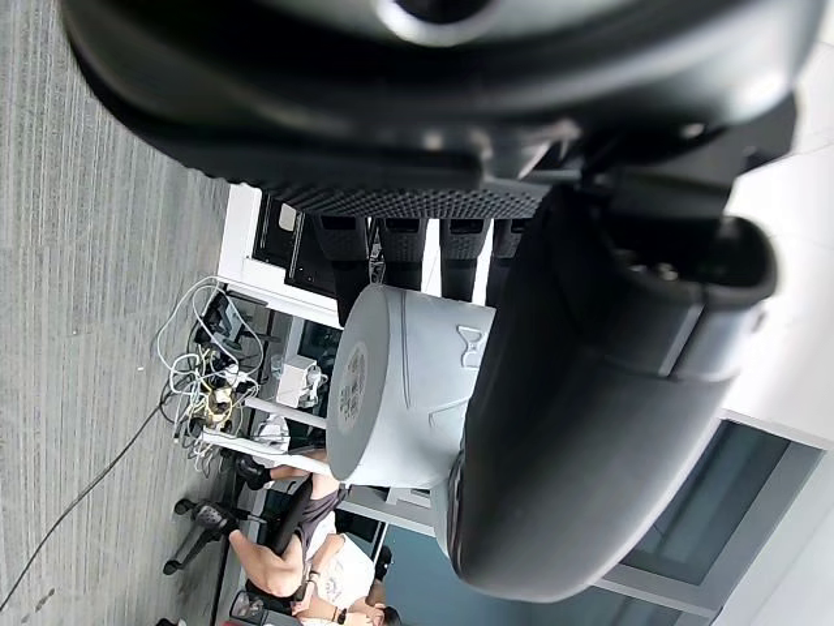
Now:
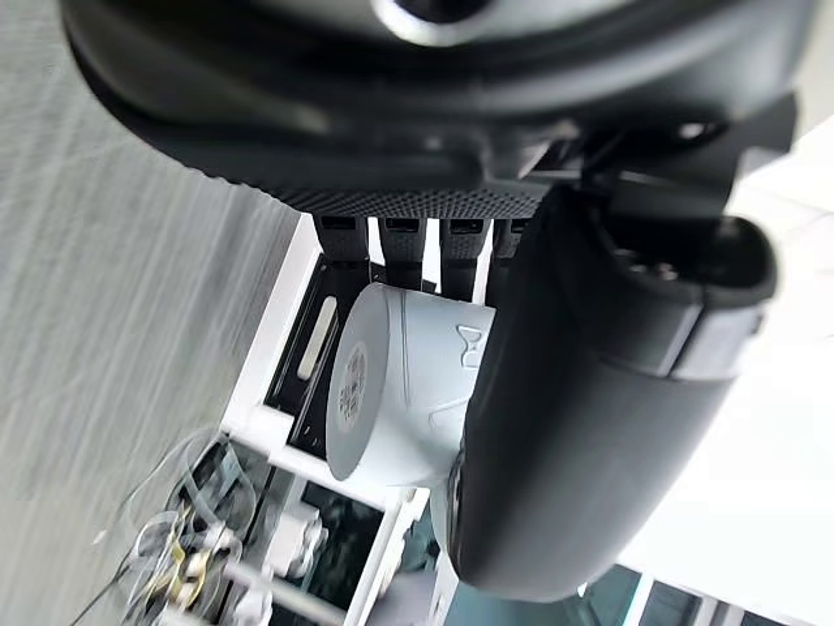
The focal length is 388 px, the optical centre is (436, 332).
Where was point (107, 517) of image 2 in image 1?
[142, 353]
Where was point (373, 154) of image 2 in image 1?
on the gripper
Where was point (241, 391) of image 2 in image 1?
[229, 245]
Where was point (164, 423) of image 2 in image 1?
[169, 273]
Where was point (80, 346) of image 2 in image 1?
[83, 197]
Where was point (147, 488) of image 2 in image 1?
[169, 330]
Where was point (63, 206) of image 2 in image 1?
[39, 58]
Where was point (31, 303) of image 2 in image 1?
[35, 155]
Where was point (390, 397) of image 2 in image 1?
moved
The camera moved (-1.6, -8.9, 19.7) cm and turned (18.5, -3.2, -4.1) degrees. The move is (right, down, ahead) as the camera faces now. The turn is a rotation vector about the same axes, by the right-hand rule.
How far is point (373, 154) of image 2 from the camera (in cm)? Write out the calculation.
Same point in image 1: it moves with the camera, so can't triangulate
Depth ≈ 4.9 cm
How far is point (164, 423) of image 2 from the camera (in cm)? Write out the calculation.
Same point in image 1: (169, 273)
Lens distortion: small
With the camera's turn undone = (169, 273) rotated by (-18.5, 3.2, 4.1) degrees = (201, 382)
Parallax in y = 382 - 423 = -41 px
Pixels from centre = 382 - 332 = 50 px
Depth = (focal length × move down - pixels from centre × move ahead) / parallax = (388 × (-8.9) - 50 × 19.7) / (-41) = (-3453.2 - 985) / (-41) = -4438.2 / (-41) = 108.2 cm
